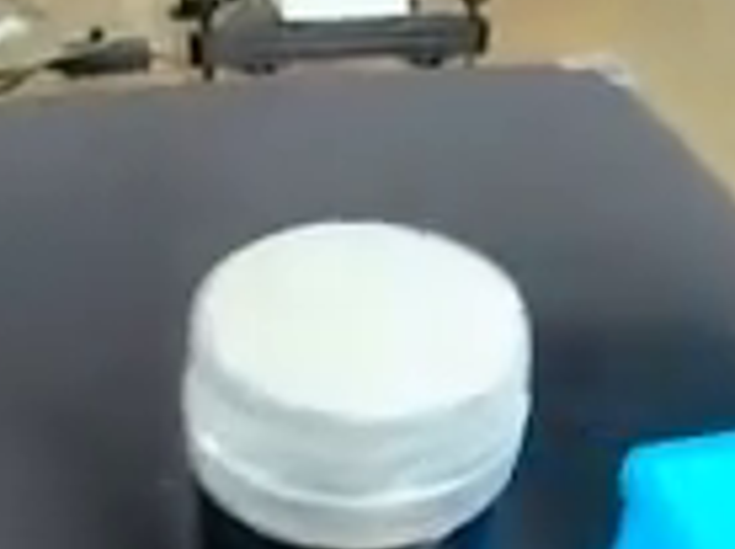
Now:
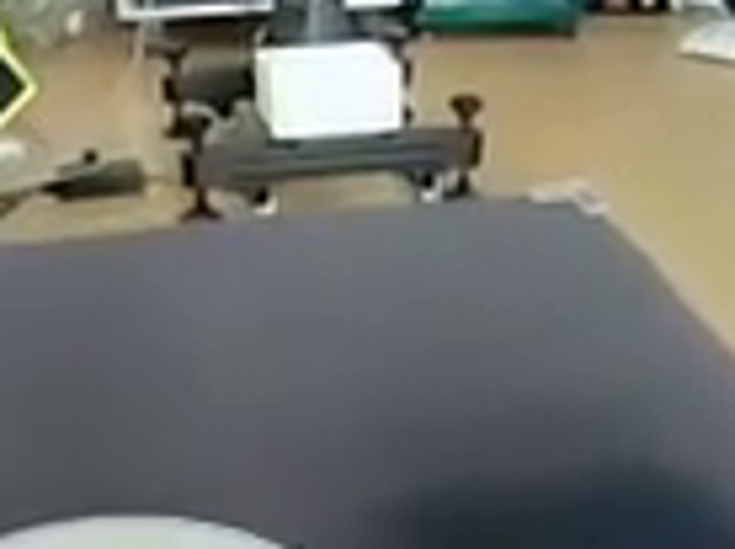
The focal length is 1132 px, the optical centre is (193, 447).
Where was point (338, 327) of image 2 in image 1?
[384, 174]
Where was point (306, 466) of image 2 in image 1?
hidden
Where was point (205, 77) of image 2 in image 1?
out of view
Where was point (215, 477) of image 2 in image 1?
hidden
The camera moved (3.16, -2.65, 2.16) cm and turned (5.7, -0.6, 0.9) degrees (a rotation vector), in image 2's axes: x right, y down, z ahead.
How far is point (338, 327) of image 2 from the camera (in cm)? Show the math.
In image 1: (384, 174)
Lens distortion: too large to triangulate
Estimated depth ≈ 55.7 cm
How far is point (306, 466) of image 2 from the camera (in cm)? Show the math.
In image 1: hidden, so can't triangulate
Estimated depth ≈ 46.5 cm
